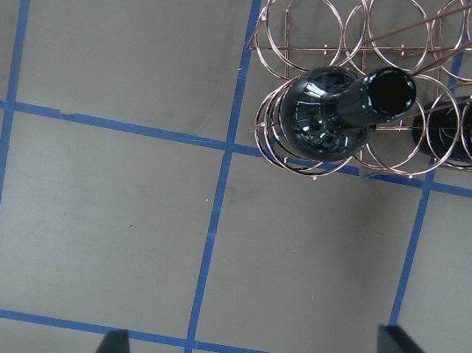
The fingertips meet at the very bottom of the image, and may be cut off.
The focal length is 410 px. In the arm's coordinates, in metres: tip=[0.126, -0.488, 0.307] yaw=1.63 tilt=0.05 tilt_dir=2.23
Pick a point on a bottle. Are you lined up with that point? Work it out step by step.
Bottle: pixel (332, 108)
Spot straight below the gripper: (221, 219)
Offset right in the image ~ 0.067 m
Offset up in the image ~ 0.102 m
Image right, in the arm's axes = (cos(yaw), sin(yaw)) = (cos(1.63), sin(1.63)) = (-0.059, 0.998)
Image up, in the arm's axes = (-sin(yaw), cos(yaw)) = (-0.998, -0.059)
Move = offset right * image right + offset up * image up = 0.067 * (-0.059, 0.998) + 0.102 * (-0.998, -0.059) = (-0.106, 0.061) m
Target = tip + move = (0.126, -0.488) + (-0.106, 0.061) = (0.020, -0.427) m
Length of the move = sqrt((-0.106)**2 + 0.061**2) = 0.122 m
Lined up (within 0.02 m)? 0.122 >= 0.02, so no
